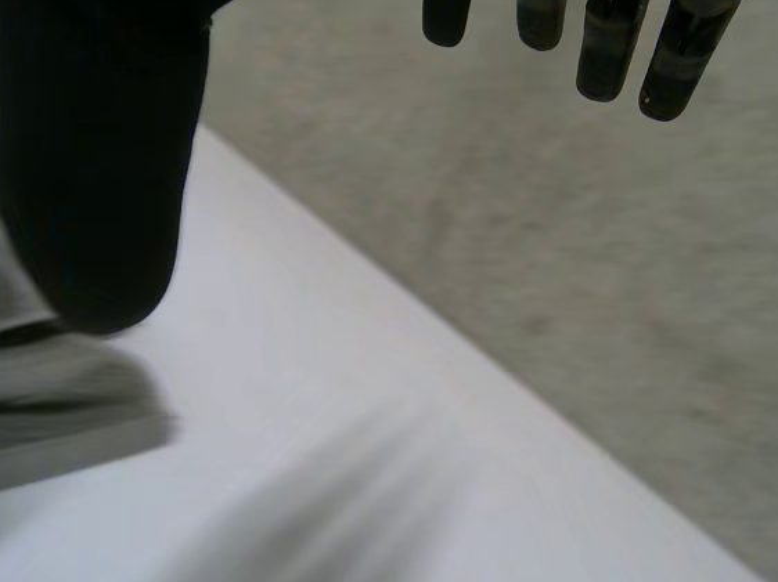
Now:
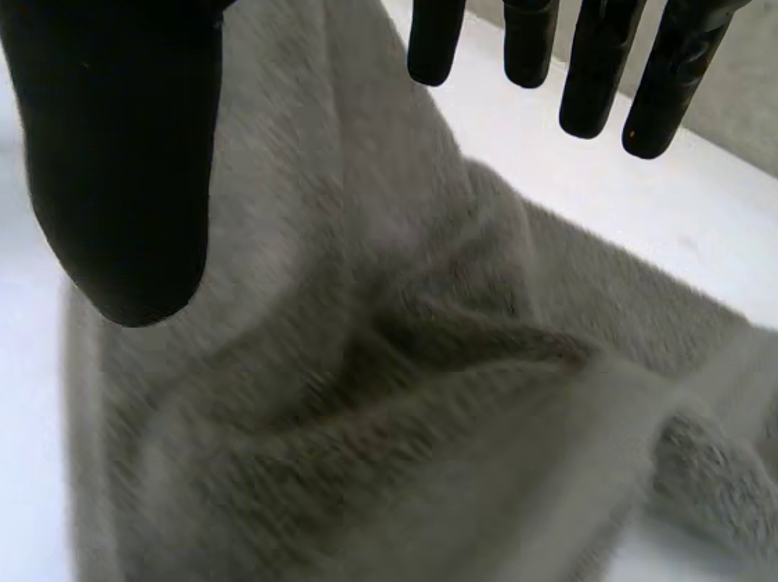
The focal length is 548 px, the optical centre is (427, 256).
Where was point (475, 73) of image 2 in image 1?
[222, 239]
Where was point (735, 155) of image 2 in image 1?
[472, 343]
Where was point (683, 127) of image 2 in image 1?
[429, 310]
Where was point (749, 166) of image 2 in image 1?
[481, 356]
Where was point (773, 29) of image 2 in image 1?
[502, 237]
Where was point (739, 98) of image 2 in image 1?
[477, 292]
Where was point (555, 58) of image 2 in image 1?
[323, 224]
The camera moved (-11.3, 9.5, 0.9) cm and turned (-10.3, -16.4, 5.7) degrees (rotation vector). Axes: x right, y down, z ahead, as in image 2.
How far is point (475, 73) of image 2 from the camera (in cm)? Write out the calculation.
In image 1: (222, 239)
Lens distortion: small
With the camera's turn undone = (222, 239) rotated by (10.3, 16.4, -5.7) degrees = (380, 155)
Disparity in x = 380 − 475 = -95 px
Pixels from centre = 380 − 427 = -47 px
Depth = (focal length × move right − pixels from centre × move ahead) / disparity = (548 × (-11.3) − (-47) × 0.9) / (-95) = (-6192.4 − (-42.3)) / (-95) = -6150.1 / (-95) = 64.7 cm
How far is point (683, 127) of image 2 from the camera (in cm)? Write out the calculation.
In image 1: (429, 310)
Lens distortion: small
With the camera's turn undone = (429, 310) rotated by (10.3, 16.4, -5.7) degrees = (591, 202)
Disparity in x = 591 − 683 = -92 px
Pixels from centre = 591 − 427 = 164 px
Depth = (focal length × move right − pixels from centre × move ahead) / disparity = (548 × (-11.3) − 164 × 0.9) / (-92) = (-6192.4 − 147.6) / (-92) = -6340 / (-92) = 68.9 cm
